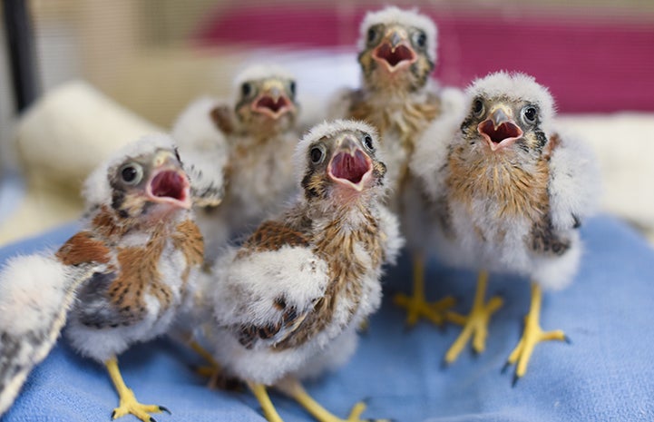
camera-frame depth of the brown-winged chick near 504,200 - 0.490 m
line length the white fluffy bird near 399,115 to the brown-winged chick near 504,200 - 0.090 m
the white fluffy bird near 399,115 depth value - 0.548 m
